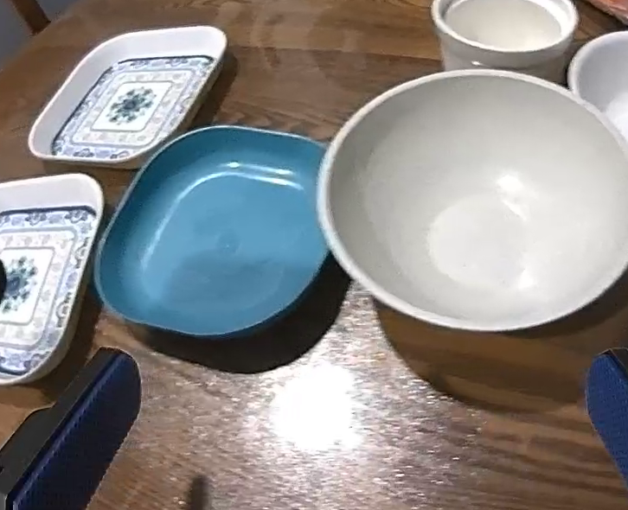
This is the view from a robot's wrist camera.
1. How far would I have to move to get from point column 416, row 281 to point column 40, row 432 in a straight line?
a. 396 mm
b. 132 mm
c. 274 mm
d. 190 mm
d.
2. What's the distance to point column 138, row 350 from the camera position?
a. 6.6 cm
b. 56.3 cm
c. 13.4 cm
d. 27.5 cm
d.
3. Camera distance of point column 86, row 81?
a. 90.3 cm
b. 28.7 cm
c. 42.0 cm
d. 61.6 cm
c.
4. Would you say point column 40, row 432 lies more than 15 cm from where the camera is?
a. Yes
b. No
b.
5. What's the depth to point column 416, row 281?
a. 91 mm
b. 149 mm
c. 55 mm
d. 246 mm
d.
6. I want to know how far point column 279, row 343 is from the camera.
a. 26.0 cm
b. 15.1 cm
a.
